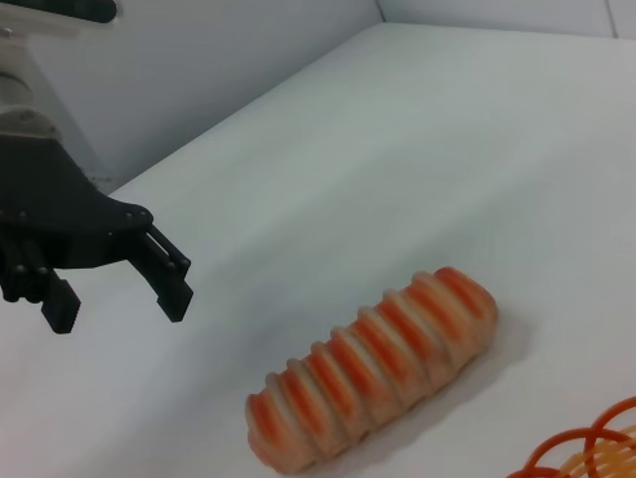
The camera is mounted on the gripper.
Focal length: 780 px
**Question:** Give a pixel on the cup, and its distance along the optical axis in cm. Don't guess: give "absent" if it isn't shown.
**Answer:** absent

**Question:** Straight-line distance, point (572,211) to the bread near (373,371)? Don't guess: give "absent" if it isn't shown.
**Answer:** roughly 17.7 centimetres

